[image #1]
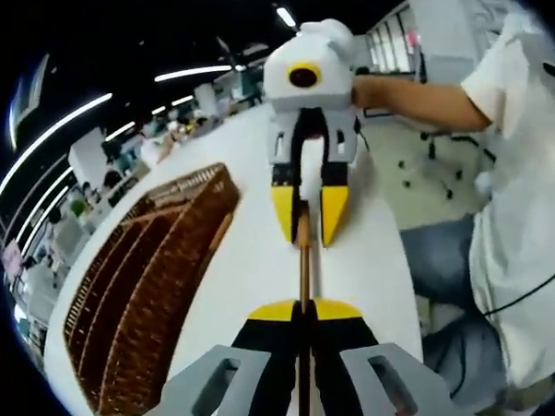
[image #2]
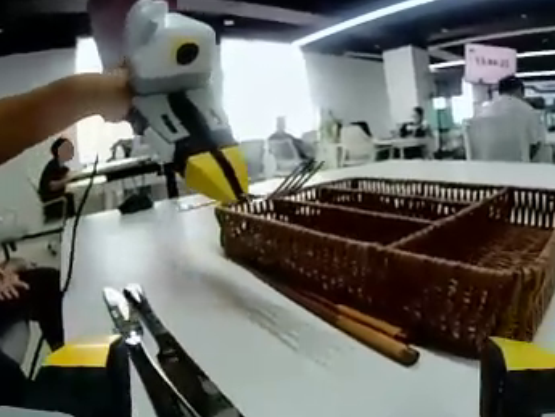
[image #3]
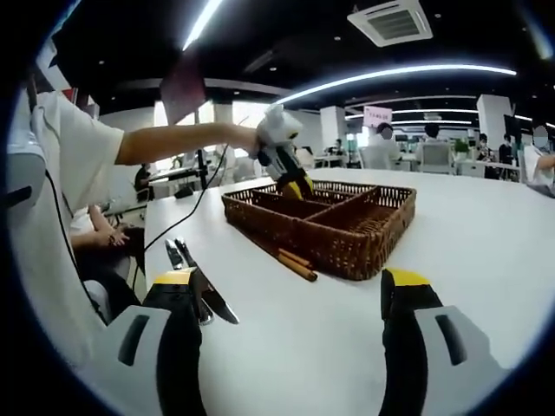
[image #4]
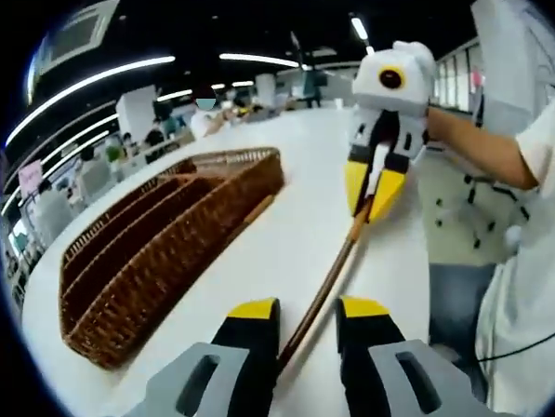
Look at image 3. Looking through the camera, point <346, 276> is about 17.4 cm away.
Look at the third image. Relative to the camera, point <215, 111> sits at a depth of 421.7 cm.
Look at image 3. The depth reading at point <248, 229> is 31.8 cm.
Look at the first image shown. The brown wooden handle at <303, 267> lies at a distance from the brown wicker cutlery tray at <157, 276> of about 12.9 cm.
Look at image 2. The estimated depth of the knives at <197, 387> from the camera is 16.0 cm.
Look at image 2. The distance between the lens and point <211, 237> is 46.4 cm.
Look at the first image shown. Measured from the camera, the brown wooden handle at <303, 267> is 13.6 cm away.
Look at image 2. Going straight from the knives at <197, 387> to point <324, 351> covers 7.6 cm.
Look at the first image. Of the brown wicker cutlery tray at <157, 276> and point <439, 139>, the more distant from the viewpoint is point <439, 139>.
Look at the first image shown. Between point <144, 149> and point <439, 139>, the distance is 296.0 cm.
